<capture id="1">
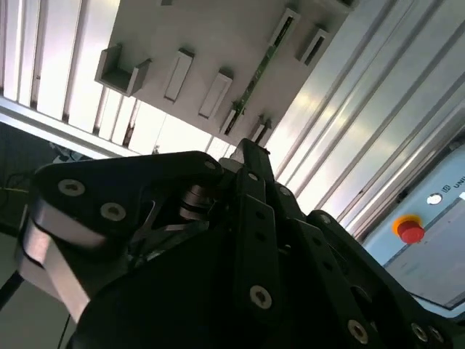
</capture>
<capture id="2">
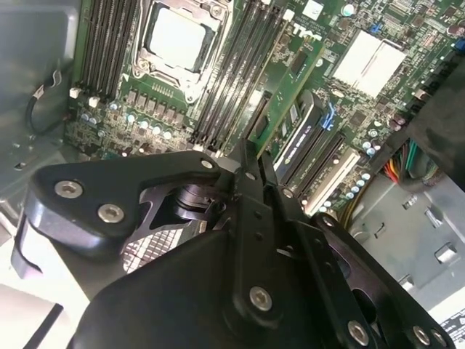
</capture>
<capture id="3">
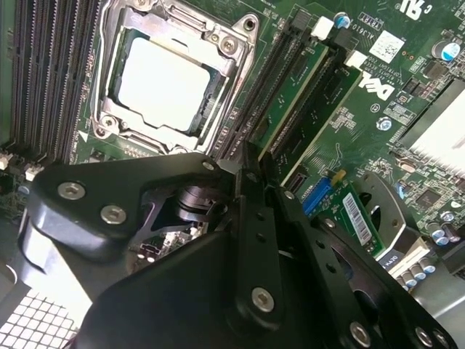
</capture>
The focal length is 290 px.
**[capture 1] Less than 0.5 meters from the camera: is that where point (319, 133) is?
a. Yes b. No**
a.

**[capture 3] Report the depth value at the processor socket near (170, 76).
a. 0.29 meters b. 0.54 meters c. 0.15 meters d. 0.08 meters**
c.

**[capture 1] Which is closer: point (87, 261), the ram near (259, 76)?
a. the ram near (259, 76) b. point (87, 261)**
b.

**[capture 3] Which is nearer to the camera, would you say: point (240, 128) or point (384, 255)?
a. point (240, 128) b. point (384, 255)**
b.

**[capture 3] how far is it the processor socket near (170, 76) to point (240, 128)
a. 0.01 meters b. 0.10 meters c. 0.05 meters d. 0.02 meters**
c.

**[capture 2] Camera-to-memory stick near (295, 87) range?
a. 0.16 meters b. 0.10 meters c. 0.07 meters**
a.

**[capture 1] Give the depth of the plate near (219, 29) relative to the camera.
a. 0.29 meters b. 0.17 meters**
a.

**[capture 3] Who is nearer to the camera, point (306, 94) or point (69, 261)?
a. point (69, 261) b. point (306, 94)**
a.

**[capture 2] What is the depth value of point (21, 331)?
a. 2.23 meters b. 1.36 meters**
b.

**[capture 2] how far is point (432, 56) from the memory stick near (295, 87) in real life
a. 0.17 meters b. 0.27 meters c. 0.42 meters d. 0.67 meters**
a.

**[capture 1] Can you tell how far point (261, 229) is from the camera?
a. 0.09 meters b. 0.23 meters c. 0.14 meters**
a.

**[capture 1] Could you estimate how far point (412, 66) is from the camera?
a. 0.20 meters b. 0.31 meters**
b.

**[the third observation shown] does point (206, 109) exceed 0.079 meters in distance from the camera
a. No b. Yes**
b.

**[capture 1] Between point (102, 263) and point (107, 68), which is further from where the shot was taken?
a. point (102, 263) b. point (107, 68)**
b.

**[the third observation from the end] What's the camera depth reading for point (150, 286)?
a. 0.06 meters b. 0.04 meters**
a.

